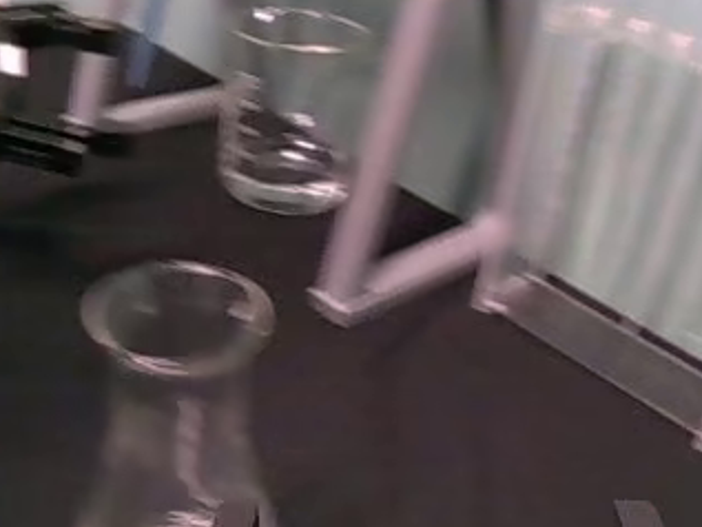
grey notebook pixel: not in this picture
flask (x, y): [171, 492]
